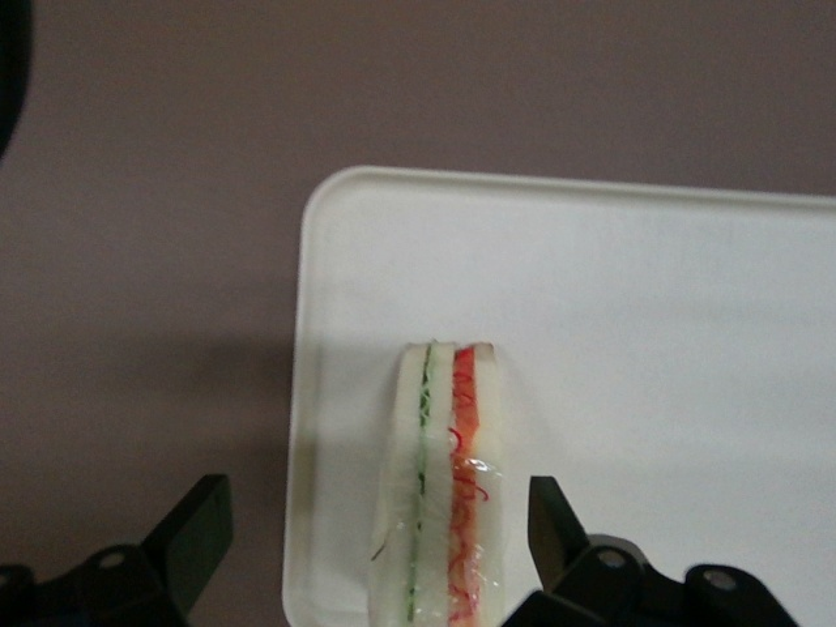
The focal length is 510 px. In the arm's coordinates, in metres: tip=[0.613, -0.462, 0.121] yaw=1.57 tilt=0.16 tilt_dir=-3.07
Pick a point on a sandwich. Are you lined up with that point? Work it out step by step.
Sandwich: at (444, 497)
Spot straight below the gripper: (394, 439)
Error right in the image ≈ 0.022 m
Error up in the image ≈ -0.020 m
Image right, in the arm's axes = (cos(yaw), sin(yaw)) = (cos(1.57), sin(1.57)) = (0.001, 1.000)
Image up, in the arm's axes = (-sin(yaw), cos(yaw)) = (-1.000, 0.001)
Move = error right · image right + error up · image up = 0.022 · (0.001, 1.000) + (-0.020) · (-1.000, 0.001) = (0.020, 0.022) m
Target = tip + move = (0.613, -0.462) + (0.020, 0.022) = (0.633, -0.440) m
Length of the move = √(0.020² + 0.022²) = 0.030 m
Lined up (within 0.02 m)? 0.030 ≥ 0.02, so no
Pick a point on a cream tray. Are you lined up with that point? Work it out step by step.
Cream tray: at (653, 328)
Spot straight below the gripper: (394, 439)
Error right in the image ≈ 0.140 m
Error up in the image ≈ 0.046 m
Image right, in the arm's axes = (cos(yaw), sin(yaw)) = (cos(1.57), sin(1.57)) = (0.001, 1.000)
Image up, in the arm's axes = (-sin(yaw), cos(yaw)) = (-1.000, 0.001)
Move = error right · image right + error up · image up = 0.140 · (0.001, 1.000) + 0.046 · (-1.000, 0.001) = (-0.046, 0.140) m
Target = tip + move = (0.613, -0.462) + (-0.046, 0.140) = (0.567, -0.322) m
Length of the move = √((-0.046)² + 0.140²) = 0.147 m
Lined up (within 0.02 m)? 0.147 ≥ 0.02, so no
